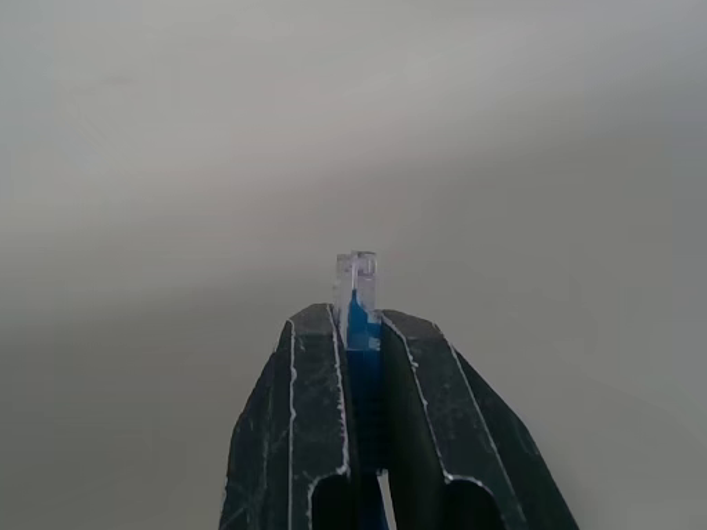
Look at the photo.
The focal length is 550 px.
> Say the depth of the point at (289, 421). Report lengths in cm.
about 6.3 centimeters
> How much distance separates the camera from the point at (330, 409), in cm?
about 6.5 centimeters
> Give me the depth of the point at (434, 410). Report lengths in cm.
about 6.5 centimeters
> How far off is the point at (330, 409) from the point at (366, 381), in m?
about 0.017 meters
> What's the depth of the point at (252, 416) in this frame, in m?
about 0.067 meters
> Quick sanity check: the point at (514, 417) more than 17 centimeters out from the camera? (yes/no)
no
